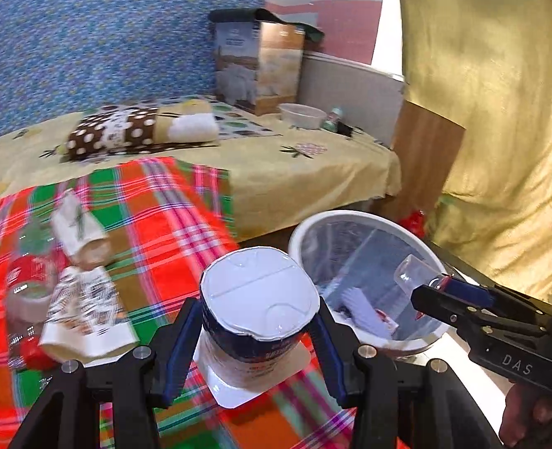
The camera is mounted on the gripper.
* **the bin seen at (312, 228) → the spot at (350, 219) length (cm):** 8
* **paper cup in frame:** YES
